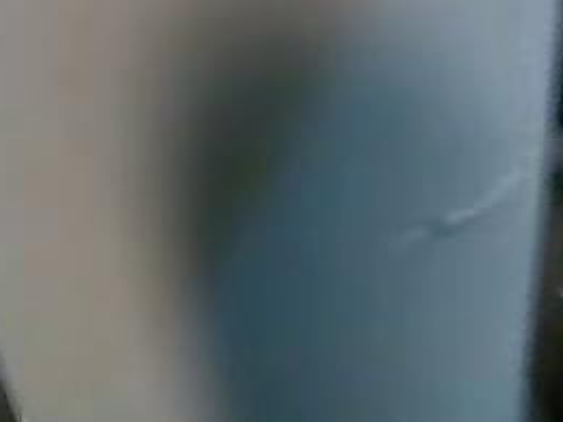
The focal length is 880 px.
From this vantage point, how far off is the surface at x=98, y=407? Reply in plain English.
The z-distance from the camera to the surface at x=98, y=407 is 2.3 inches.

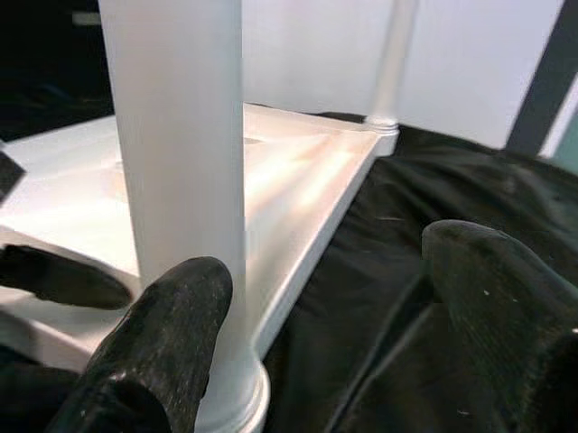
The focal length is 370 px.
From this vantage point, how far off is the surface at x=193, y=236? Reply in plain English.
The z-distance from the camera to the surface at x=193, y=236 is 4.4 inches.

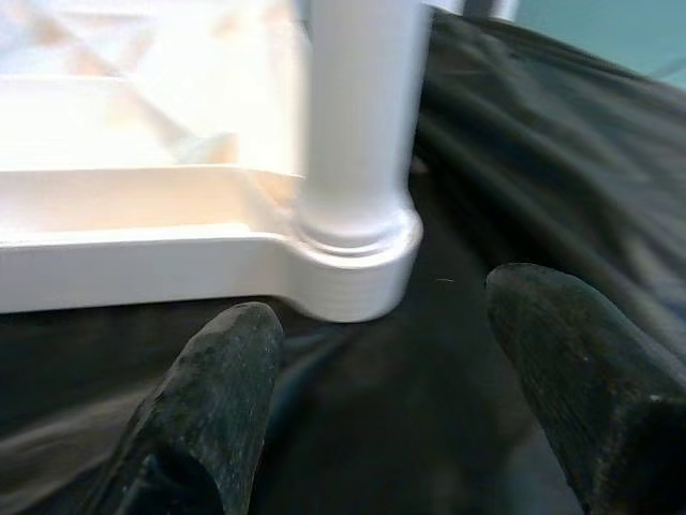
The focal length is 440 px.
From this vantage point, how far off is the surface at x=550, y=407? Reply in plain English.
The z-distance from the camera to the surface at x=550, y=407 is 2.9 inches.

